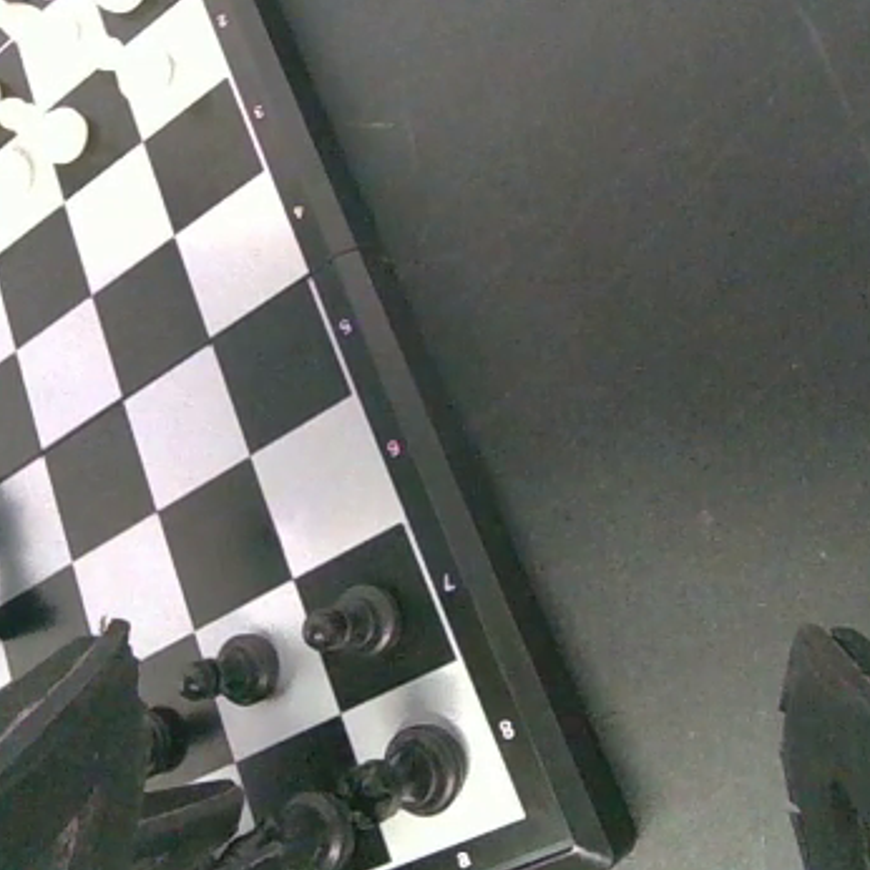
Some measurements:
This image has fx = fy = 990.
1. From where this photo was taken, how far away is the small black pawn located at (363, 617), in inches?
8.2 inches or so.
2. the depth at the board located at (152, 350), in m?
Roughly 0.257 meters from the viewpoint.
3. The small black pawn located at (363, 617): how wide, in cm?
roughly 1.3 centimeters
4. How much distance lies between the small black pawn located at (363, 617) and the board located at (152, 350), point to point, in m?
Estimated: 0.095 meters.
